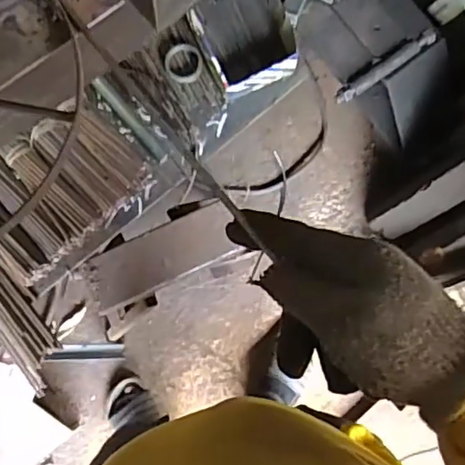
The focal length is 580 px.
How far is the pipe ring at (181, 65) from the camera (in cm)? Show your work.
Opposite edges: (183, 42), (183, 84)
True size ≈ 6.8 cm
Size in pixels = 84 − 42 = 42 px
Distance from the camera = focal length × true size ÷ size in pixels = 580 × 6.8 ÷ 42 = 93.9 cm
